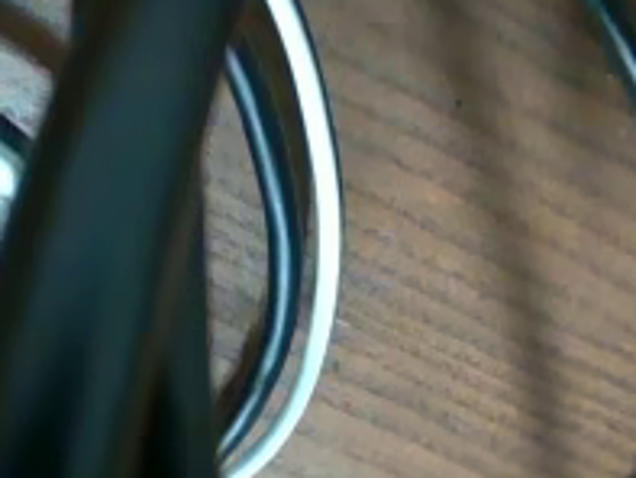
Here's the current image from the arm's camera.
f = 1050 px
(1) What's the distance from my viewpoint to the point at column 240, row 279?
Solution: Close to 14.7 cm.
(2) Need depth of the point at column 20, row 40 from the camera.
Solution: Looks like 12.7 cm.
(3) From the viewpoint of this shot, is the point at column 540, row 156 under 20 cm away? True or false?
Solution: True.
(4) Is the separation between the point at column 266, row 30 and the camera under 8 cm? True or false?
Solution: False.
